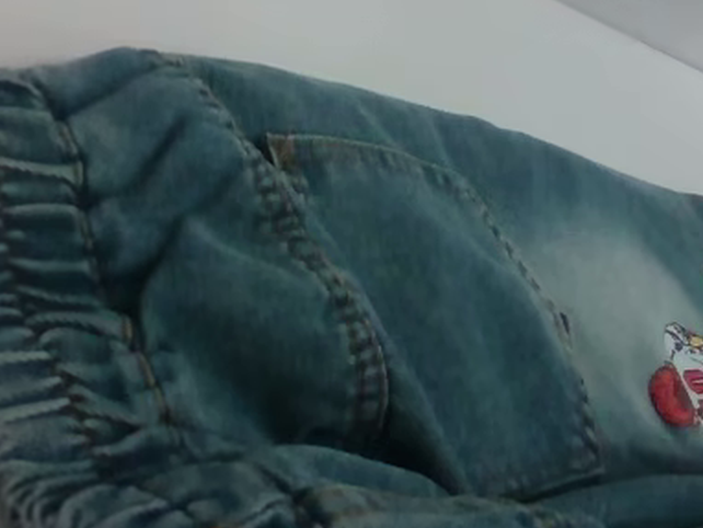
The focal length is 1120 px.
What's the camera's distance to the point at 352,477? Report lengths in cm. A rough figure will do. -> 26 cm
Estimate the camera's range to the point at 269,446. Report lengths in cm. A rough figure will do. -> 27 cm
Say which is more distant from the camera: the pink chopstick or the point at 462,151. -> I don't see any pink chopstick in this image.
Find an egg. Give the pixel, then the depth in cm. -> I don't see the egg anywhere in the frame.
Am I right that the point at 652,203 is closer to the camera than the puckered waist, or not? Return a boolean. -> False
